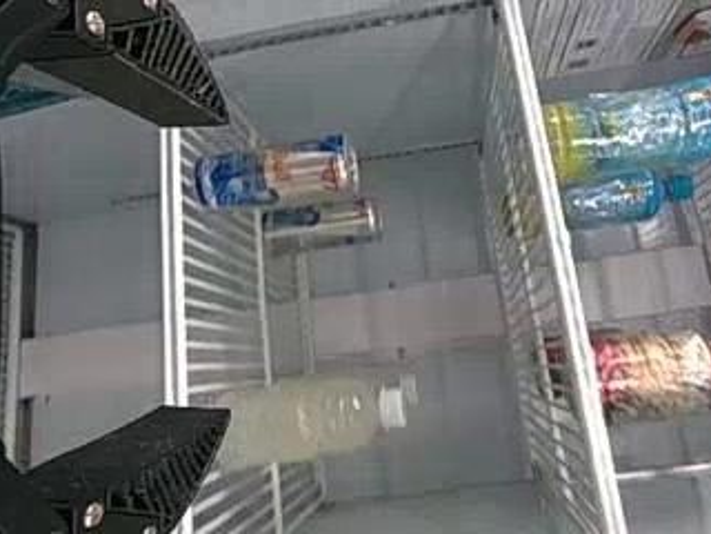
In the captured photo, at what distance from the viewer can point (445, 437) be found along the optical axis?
0.65 meters

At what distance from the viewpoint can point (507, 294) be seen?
62.3cm

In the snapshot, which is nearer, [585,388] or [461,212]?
[585,388]

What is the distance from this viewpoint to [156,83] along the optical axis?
0.14m

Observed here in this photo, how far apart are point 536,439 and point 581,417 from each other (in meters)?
0.31

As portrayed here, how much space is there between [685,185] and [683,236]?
6.78 inches

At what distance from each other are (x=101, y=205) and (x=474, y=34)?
0.63m

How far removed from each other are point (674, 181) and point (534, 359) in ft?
0.83

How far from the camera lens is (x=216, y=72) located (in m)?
0.48

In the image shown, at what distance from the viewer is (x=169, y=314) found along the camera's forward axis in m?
0.37

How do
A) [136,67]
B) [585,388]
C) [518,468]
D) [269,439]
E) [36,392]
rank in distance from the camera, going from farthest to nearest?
[36,392], [518,468], [269,439], [585,388], [136,67]

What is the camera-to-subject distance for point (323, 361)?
685 millimetres

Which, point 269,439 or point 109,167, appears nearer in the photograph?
point 269,439

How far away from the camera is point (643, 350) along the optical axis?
32.1 centimetres

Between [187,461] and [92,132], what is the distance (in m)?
0.54

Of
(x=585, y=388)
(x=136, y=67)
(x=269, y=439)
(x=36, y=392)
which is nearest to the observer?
(x=136, y=67)

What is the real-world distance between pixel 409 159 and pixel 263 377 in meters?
0.37

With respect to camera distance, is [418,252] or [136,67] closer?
[136,67]

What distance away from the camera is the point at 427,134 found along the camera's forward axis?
64.5 cm

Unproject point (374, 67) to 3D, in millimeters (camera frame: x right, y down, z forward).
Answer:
(20, -203, 491)

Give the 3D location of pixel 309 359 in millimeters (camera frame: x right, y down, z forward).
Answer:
(-61, 128, 681)

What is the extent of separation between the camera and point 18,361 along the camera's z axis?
0.78 metres

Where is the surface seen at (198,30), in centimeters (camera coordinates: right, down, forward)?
(-13.3, -20.3, 42.6)
